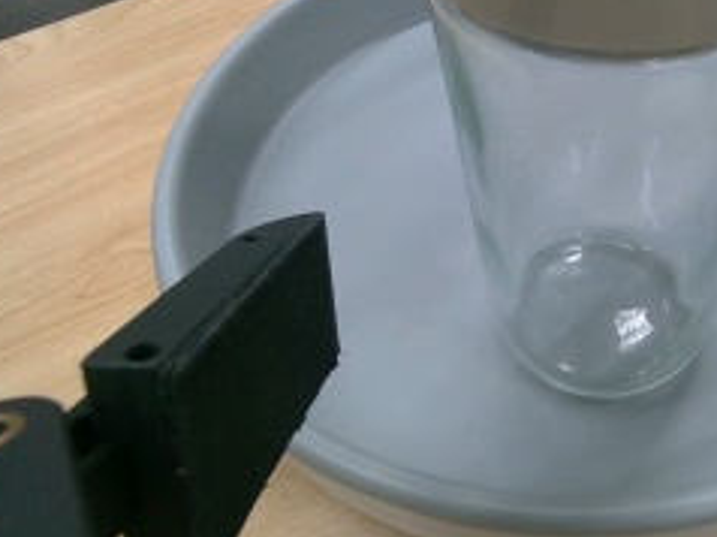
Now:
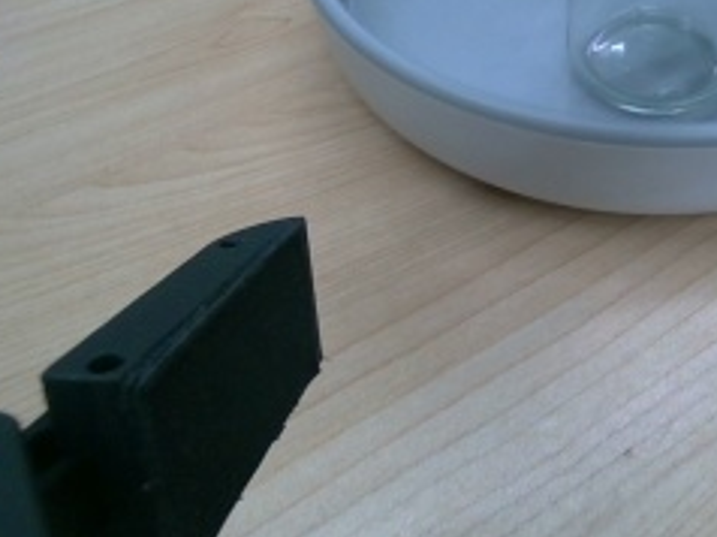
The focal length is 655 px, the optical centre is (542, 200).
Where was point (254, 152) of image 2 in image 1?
hidden
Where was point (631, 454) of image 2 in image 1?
out of view
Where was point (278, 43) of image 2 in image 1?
[157, 287]
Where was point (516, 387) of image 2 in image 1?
out of view
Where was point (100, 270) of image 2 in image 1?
out of view
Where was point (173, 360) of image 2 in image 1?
on the gripper
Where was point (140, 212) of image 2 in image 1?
out of view
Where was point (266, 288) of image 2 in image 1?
on the gripper
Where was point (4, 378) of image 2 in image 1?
out of view
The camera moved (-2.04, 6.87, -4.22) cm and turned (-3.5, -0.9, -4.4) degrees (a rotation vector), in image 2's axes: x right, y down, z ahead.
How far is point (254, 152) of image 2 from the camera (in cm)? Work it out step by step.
Match in image 1: hidden, so can't triangulate
Depth by eye ≈ 22.6 cm
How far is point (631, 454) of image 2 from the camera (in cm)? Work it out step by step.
Match in image 1: out of view, so can't triangulate
Depth by eye ≈ 16.4 cm
